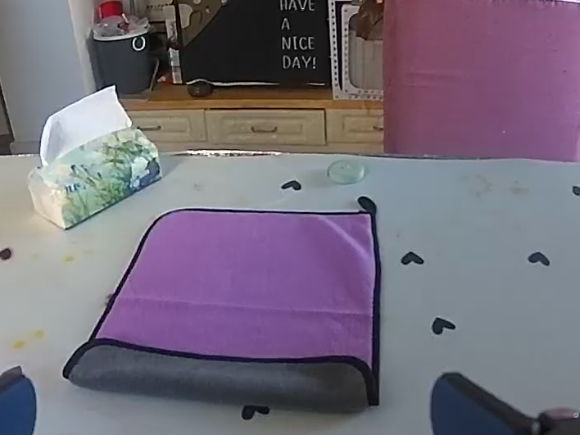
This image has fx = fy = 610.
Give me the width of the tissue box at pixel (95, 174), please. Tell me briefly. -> About 0.09 metres.
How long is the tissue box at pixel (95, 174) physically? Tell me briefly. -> 0.19 metres or so.
